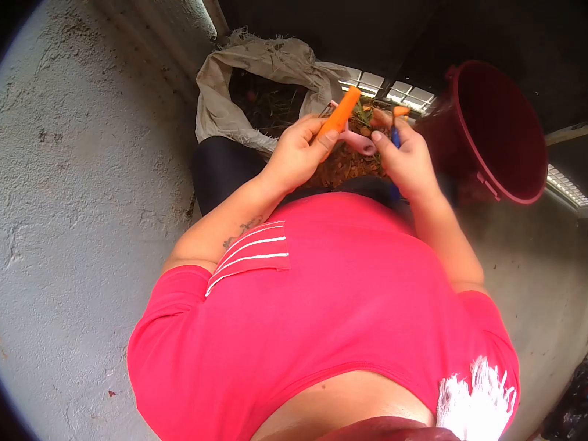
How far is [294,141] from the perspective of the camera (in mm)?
281

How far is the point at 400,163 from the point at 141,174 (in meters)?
0.690

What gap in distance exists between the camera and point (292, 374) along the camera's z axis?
15.3cm

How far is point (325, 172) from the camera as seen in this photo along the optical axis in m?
0.865

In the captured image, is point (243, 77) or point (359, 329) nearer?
point (359, 329)

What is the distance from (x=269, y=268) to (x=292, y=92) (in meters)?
0.642

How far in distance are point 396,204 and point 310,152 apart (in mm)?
183

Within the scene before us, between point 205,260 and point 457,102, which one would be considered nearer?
point 205,260

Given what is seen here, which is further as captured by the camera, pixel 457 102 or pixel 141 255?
pixel 141 255

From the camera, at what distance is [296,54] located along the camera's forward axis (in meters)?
0.530

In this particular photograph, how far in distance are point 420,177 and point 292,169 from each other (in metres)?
0.166

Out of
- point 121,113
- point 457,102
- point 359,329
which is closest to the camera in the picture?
point 359,329

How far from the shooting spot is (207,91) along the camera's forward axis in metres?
0.540

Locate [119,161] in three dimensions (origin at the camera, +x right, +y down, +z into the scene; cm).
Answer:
(-48.2, -16.0, 46.5)

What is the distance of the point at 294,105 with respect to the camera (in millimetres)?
674

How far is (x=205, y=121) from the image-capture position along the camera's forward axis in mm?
585

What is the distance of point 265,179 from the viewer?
29.7 cm

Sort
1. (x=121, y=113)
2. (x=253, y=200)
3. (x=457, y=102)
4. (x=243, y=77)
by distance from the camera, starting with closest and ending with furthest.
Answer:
(x=253, y=200)
(x=457, y=102)
(x=121, y=113)
(x=243, y=77)

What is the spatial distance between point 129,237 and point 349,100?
0.673 m

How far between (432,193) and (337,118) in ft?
0.524

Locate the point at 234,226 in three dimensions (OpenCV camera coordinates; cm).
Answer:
(-8.8, 0.9, 32.4)

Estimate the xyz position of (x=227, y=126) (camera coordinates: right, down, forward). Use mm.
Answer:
(-185, -255, 560)

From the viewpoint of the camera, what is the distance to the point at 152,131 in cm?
57.5
